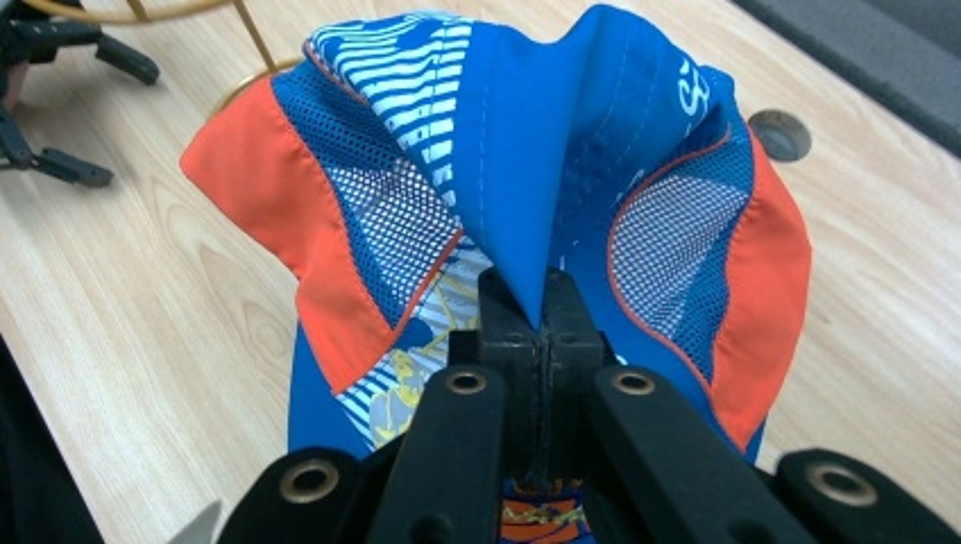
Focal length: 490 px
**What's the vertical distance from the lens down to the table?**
30.7 centimeters

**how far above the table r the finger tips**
20.1 centimeters

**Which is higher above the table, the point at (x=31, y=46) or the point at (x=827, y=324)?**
the point at (x=31, y=46)

